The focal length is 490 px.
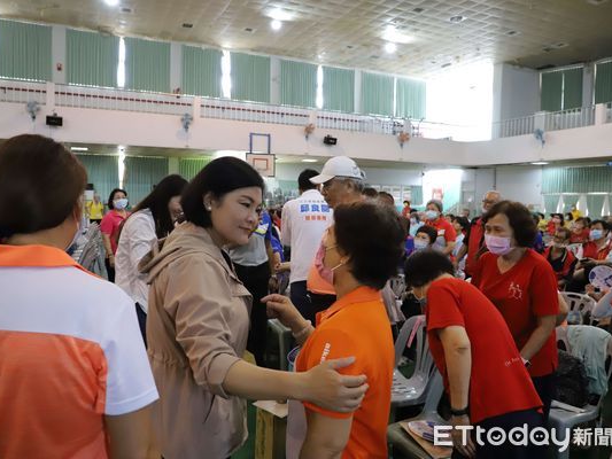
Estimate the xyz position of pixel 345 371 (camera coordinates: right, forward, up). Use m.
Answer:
(0.09, 1.12, -0.32)

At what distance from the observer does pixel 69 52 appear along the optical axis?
13.7m

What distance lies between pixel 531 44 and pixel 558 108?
3675mm

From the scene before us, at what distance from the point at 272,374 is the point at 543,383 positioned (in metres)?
1.67

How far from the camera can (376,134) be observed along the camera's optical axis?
14087 millimetres

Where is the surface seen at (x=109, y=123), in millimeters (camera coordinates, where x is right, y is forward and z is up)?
(-4515, 11190, 2441)

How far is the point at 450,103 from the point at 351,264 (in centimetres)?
1881

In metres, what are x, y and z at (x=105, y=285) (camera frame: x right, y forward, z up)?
(-0.34, 0.81, -0.09)

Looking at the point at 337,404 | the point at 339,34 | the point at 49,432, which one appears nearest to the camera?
the point at 49,432

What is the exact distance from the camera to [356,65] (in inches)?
673

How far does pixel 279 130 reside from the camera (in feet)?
42.3

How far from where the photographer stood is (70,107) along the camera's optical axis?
10.9 meters

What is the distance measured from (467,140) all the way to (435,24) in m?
4.95

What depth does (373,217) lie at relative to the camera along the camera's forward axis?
4.38ft

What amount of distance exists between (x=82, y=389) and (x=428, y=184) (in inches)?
707

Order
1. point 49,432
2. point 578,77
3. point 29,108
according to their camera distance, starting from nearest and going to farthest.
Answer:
point 49,432
point 29,108
point 578,77

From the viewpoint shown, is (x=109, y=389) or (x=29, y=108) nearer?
(x=109, y=389)

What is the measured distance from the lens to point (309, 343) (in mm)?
1233

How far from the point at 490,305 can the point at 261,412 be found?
54.5 inches

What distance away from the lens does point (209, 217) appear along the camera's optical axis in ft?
4.37

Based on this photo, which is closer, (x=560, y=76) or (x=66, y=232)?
(x=66, y=232)

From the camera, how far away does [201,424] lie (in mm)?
1253

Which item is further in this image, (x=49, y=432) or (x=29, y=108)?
(x=29, y=108)
